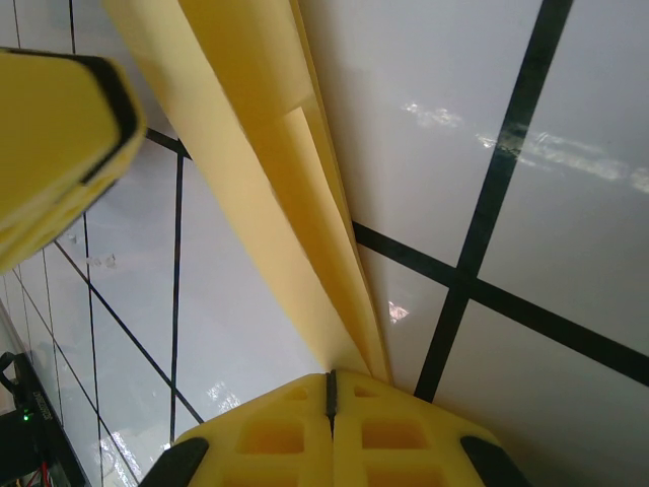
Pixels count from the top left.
Say the depth of pixel (303, 98). Roughly is fine.
=> 78 millimeters.
What's the range from the camera to the sheet at pixel (254, 151)? Roughly is fine.
=> 81 millimeters.
What distance separates pixel (31, 396) from the camera? Roughly is fine.
=> 409 millimeters.
How far off is pixel (31, 396) from the sheet at pixel (254, 151)? Roughly is fine.
=> 470 millimeters.
Estimate the camera's range to pixel (546, 369). Roughly is fine.
=> 63 millimeters.
